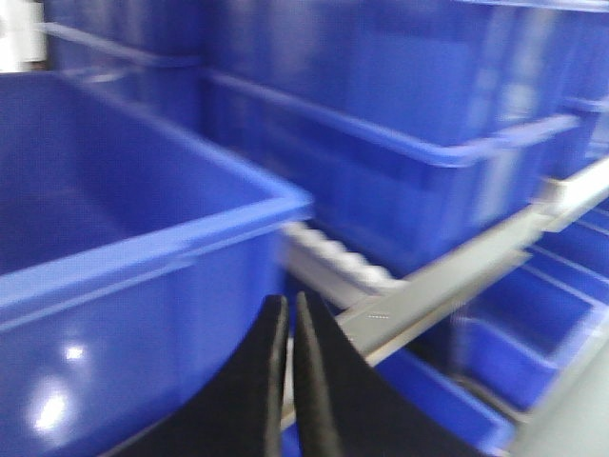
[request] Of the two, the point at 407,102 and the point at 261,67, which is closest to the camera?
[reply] point at 407,102
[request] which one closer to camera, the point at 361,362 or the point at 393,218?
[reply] point at 361,362
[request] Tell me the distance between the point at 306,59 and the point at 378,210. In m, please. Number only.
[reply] 0.215
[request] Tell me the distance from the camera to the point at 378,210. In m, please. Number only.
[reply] 0.600
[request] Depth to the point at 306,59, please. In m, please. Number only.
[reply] 0.602
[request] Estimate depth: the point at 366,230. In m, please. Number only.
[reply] 0.622
